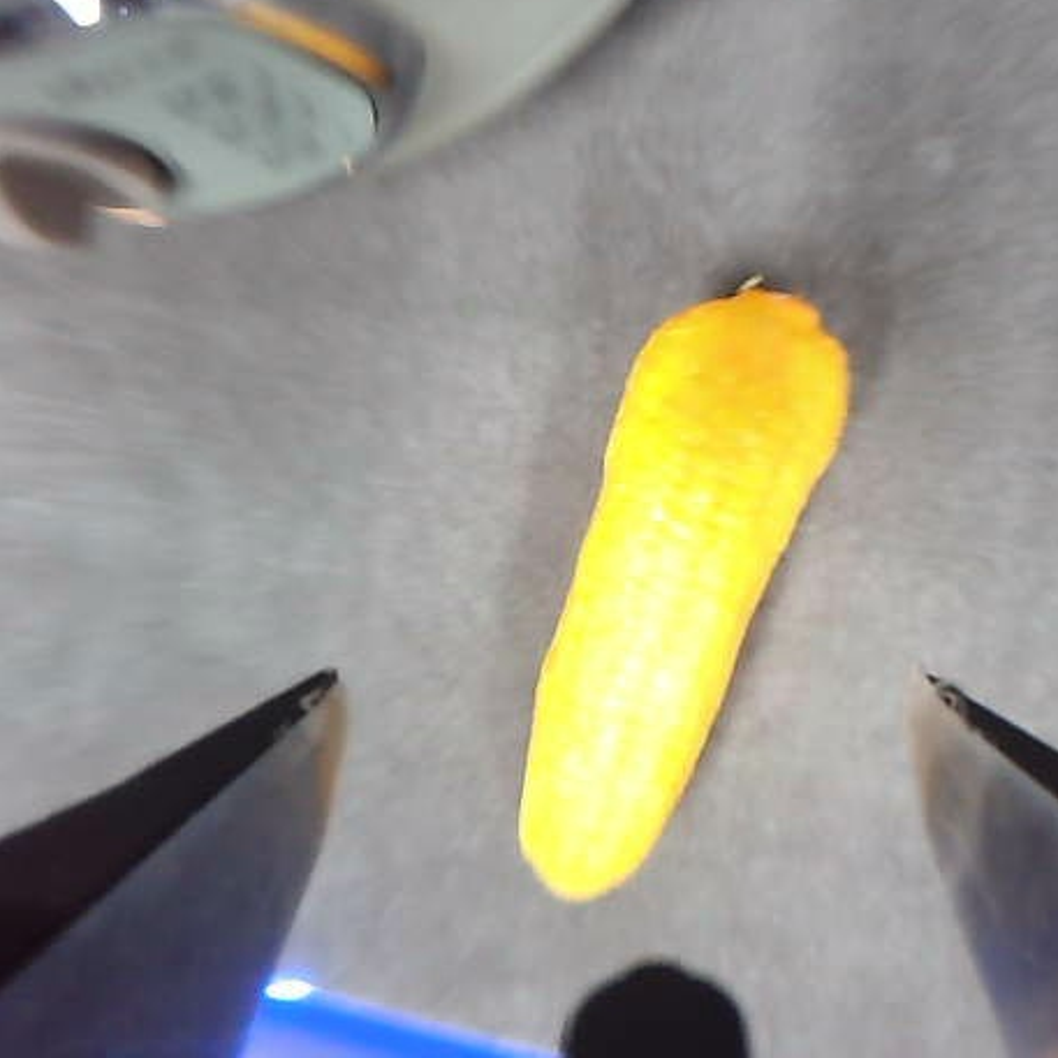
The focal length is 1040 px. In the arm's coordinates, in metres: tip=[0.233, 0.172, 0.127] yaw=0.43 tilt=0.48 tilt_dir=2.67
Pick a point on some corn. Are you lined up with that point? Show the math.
Corn: pixel (681, 570)
Going straight down, the gripper lands at: (804, 631)
Offset right in the picture: about -0.020 m
Offset up in the picture: about 0.015 m
Picture right, in the arm's axes = (cos(yaw), sin(yaw)) = (cos(0.43), sin(0.43)) = (0.909, 0.417)
Picture up, in the arm's axes = (-sin(yaw), cos(yaw)) = (-0.417, 0.909)
Move = offset right * picture right + offset up * picture up = -0.020 * (0.909, 0.417) + 0.015 * (-0.417, 0.909) = (-0.024, 0.005) m
Goal = tip + move = (0.233, 0.172) + (-0.024, 0.005) = (0.209, 0.177) m
Length of the move = sqrt((-0.024)^2 + 0.005^2) = 0.025 m
Lined up (within 0.02 m)? 0.025 >= 0.02, so no
